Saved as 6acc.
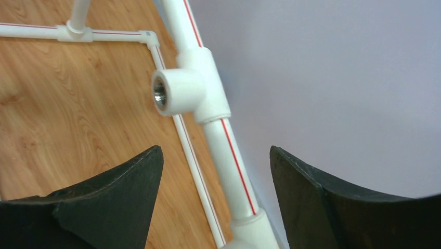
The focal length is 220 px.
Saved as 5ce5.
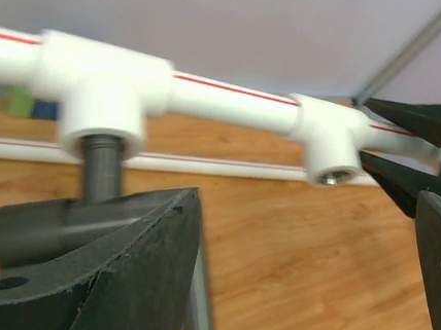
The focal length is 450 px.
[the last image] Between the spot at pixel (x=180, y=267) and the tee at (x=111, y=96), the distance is 11.9 cm.
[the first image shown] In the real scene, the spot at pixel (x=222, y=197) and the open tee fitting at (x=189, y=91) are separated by 52.4 cm, point to point.
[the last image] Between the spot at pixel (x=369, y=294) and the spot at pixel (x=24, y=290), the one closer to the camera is the spot at pixel (x=24, y=290).
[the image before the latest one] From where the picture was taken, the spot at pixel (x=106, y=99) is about 52.0 cm away.
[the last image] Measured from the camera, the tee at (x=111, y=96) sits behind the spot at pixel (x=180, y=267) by 9.4 cm.
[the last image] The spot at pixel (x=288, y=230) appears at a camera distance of 75.2 cm.
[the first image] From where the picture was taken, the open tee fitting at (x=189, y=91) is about 17.3 cm away.
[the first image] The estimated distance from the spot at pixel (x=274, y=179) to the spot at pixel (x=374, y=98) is 39.4 cm.
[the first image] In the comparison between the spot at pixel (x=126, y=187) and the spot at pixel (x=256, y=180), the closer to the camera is the spot at pixel (x=126, y=187).
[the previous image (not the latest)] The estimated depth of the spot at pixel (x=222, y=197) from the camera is 63.8 cm.
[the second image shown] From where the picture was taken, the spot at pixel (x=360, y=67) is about 97.7 cm away.
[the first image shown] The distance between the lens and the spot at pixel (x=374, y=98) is 42.2 cm.
